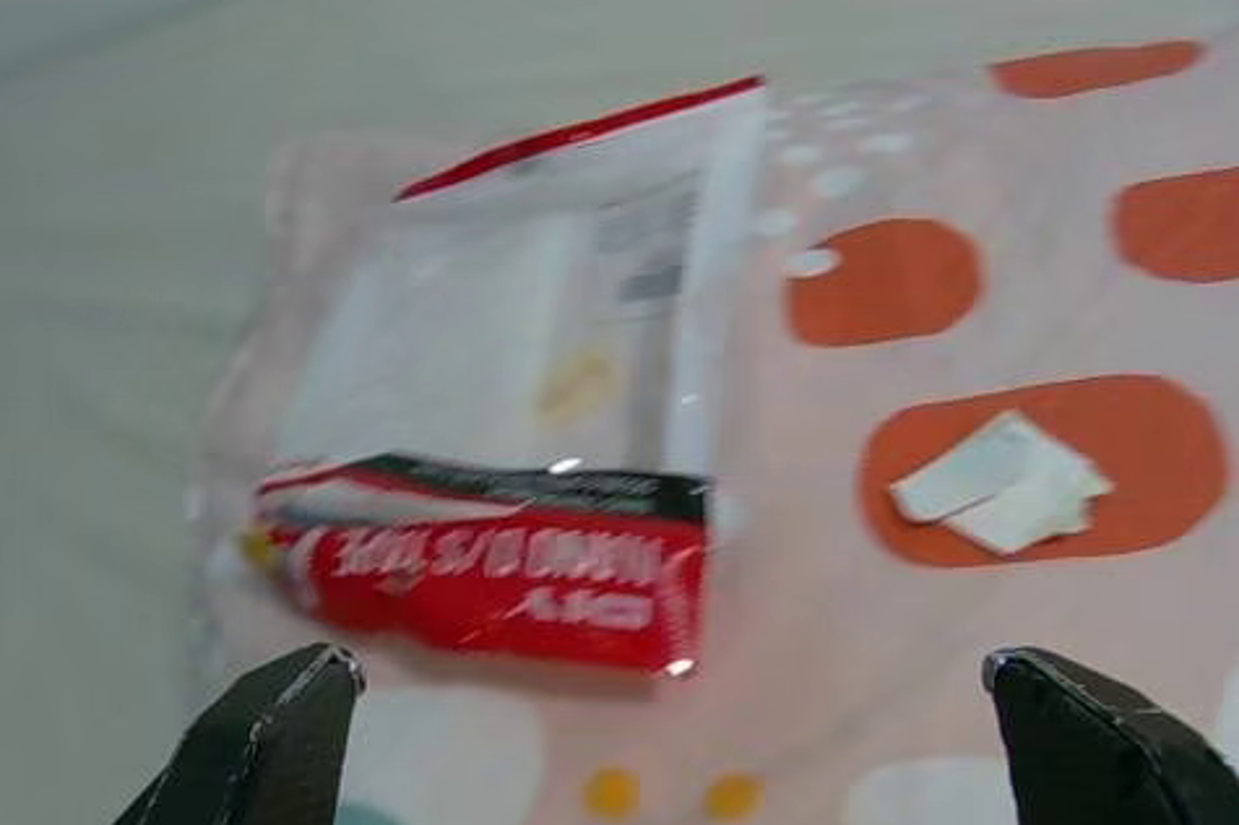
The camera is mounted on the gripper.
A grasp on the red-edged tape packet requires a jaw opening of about 4 centimetres.
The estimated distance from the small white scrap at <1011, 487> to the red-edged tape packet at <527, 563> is 11 centimetres.
